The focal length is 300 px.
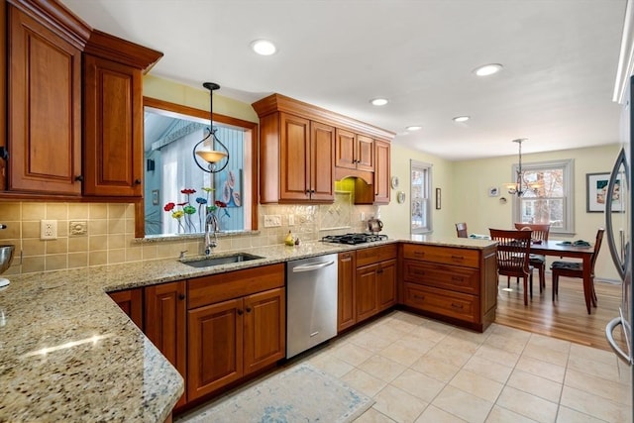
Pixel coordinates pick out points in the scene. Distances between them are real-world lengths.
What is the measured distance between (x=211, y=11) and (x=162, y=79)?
1030 mm

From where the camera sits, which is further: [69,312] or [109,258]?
[109,258]

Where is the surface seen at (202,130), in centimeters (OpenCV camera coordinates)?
(-182, -129, 479)

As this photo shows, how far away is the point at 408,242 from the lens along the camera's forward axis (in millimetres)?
3539

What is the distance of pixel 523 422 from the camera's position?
179 centimetres

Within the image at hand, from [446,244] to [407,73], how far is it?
5.90 ft

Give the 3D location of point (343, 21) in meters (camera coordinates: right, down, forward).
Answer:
(0.15, -1.06, 1.68)

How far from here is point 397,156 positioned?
5.16 metres

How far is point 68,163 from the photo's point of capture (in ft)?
5.36

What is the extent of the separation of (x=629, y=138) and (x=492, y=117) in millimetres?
2470

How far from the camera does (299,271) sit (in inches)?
97.1

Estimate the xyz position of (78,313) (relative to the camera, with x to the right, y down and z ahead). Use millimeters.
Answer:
(-942, 403, 1190)

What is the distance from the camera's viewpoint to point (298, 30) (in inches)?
69.3

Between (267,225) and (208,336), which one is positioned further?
(267,225)

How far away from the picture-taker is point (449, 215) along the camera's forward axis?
678 cm

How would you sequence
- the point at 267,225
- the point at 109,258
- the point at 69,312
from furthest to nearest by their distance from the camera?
the point at 267,225, the point at 109,258, the point at 69,312

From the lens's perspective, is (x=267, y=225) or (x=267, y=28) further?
(x=267, y=225)

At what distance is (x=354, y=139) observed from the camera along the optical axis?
11.9 ft

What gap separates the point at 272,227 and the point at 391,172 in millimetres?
2703

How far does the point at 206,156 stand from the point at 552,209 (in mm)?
6237

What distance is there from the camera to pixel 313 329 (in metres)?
2.60

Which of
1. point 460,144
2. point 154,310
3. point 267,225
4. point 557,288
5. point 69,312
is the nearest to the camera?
point 69,312

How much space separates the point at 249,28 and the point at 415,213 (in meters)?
4.76
